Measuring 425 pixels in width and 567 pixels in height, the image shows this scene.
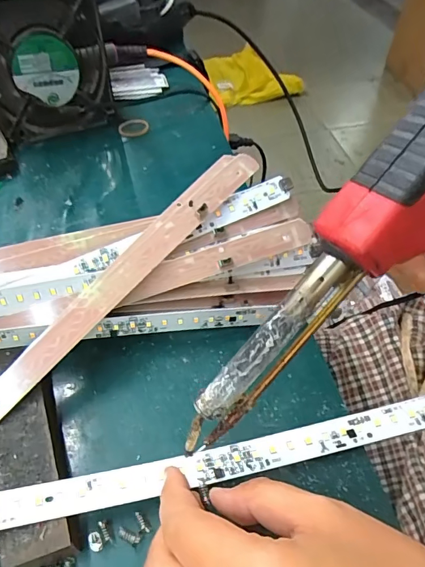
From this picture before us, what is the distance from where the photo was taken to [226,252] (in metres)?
0.277

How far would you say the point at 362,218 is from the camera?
0.164 m

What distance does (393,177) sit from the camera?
0.535 ft

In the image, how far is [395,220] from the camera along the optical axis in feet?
0.529

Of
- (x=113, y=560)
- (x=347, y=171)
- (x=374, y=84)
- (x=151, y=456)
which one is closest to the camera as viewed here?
(x=113, y=560)

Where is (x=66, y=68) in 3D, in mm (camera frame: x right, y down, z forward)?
(-142, -202, 427)

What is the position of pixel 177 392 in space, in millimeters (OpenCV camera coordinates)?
(-22, 67, 250)

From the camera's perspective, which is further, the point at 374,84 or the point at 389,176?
the point at 374,84

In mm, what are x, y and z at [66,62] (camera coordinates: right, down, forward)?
(-140, -206, 424)

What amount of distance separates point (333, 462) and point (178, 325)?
0.119m

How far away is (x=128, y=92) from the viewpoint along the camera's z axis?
20.33 inches

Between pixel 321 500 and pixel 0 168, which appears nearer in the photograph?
pixel 321 500

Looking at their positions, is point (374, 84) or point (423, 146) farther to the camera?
point (374, 84)

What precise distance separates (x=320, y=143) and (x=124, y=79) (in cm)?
136.7

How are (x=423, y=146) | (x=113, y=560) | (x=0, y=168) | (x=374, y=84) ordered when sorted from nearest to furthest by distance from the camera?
(x=423, y=146) < (x=113, y=560) < (x=0, y=168) < (x=374, y=84)

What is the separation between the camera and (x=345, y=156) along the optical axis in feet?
5.849

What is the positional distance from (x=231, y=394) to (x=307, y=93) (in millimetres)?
2216

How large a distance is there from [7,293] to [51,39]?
283 millimetres

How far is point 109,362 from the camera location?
0.262 meters

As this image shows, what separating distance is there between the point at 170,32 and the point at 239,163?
1.447 ft

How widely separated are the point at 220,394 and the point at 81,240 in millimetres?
159

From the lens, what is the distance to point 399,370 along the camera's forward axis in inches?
14.30

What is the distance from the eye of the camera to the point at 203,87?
52.1cm
